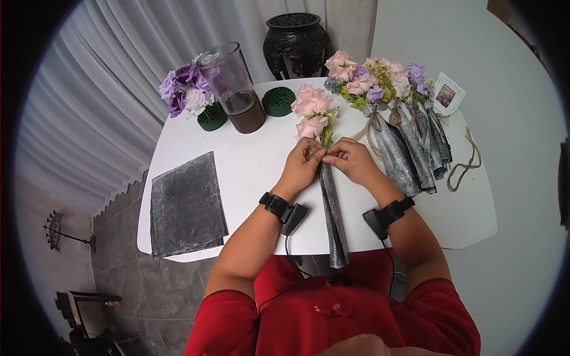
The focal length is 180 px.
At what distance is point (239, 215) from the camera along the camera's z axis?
0.416 metres

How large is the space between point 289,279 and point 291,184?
1.066ft

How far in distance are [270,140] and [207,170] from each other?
0.639 feet

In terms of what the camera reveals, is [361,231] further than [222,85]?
No

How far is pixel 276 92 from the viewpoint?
0.497m

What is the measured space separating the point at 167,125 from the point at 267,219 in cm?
57.9

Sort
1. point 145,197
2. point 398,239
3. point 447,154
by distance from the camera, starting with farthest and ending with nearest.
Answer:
point 145,197 > point 447,154 > point 398,239

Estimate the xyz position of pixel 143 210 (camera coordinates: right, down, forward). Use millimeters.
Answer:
(-504, 90, 453)

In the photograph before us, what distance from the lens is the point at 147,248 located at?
407mm

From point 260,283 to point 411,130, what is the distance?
63.9 cm

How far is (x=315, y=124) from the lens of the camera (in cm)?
39.5

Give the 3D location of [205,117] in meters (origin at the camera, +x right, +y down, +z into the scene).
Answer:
(-0.270, -0.203, 0.489)

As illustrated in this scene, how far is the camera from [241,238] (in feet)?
1.073

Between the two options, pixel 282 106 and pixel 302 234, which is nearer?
pixel 302 234

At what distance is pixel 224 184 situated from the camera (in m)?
0.449

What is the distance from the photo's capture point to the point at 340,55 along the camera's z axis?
424mm

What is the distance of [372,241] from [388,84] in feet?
1.449

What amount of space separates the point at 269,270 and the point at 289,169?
353 millimetres

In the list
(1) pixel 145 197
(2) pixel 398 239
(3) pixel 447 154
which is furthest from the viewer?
(1) pixel 145 197

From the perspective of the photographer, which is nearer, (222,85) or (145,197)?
(222,85)

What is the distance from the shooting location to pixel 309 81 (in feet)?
1.785

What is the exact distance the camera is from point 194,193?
448 millimetres

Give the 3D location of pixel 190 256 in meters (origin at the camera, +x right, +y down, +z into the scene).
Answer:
(-0.266, 0.188, 0.391)
